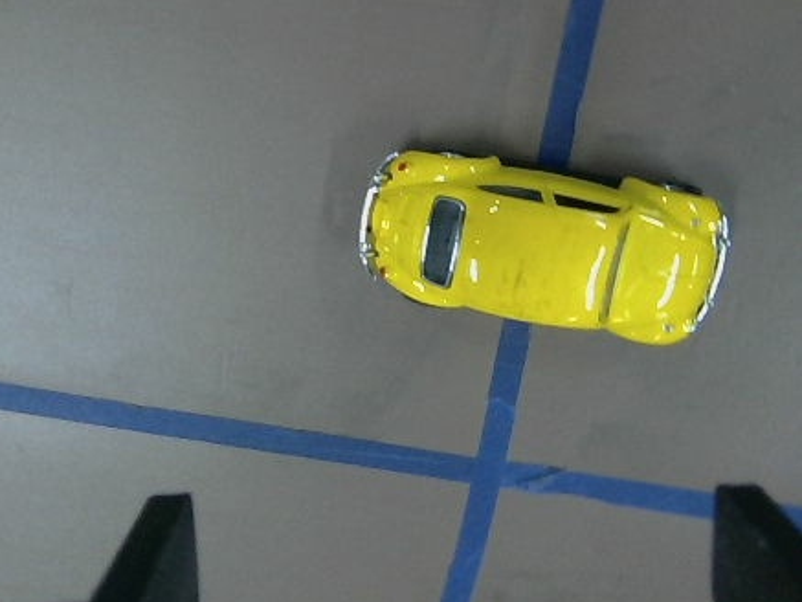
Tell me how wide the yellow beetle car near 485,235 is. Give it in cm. 4.3 cm
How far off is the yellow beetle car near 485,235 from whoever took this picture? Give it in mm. 242 mm
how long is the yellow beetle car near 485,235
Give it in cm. 11.0 cm
